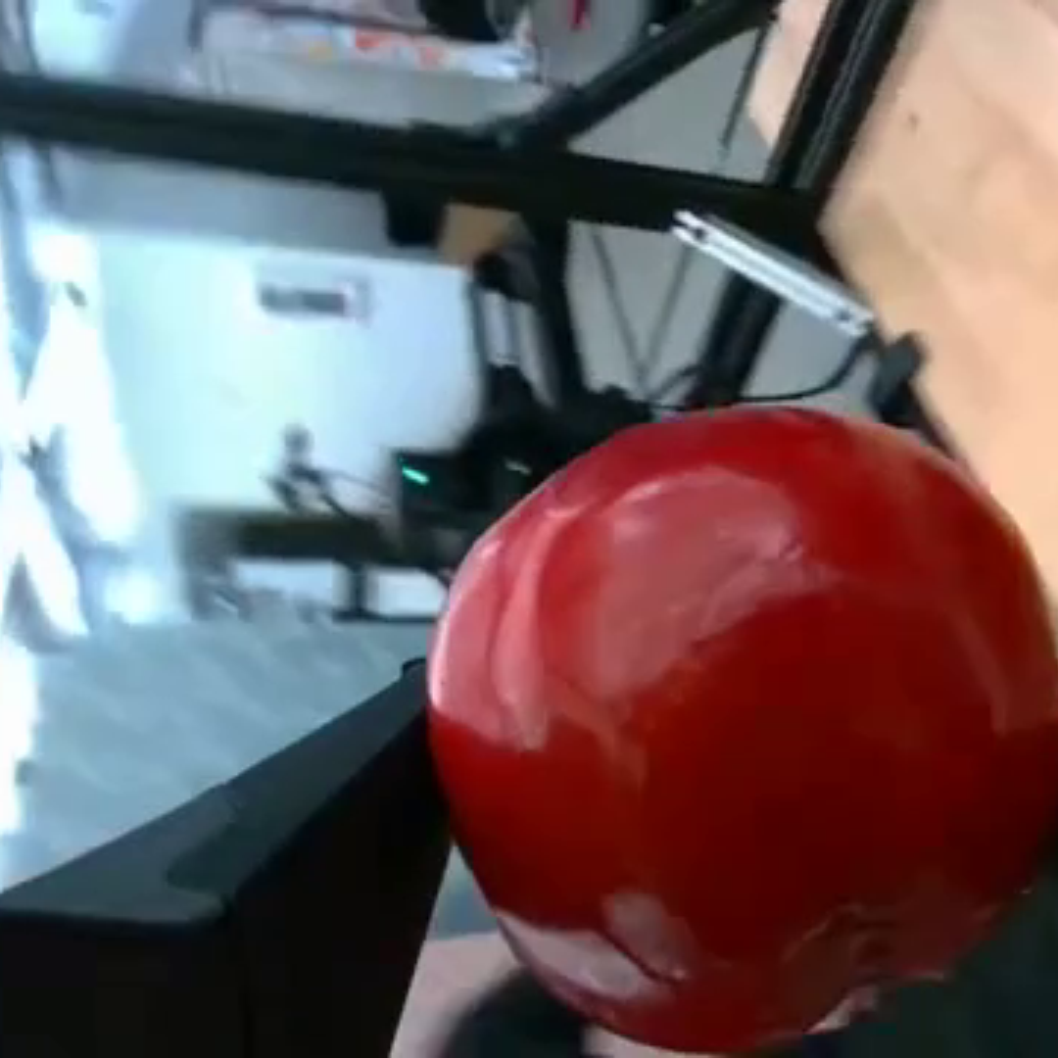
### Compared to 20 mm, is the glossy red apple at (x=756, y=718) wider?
Yes.

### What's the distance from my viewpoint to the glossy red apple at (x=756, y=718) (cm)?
Roughly 7.4 cm.

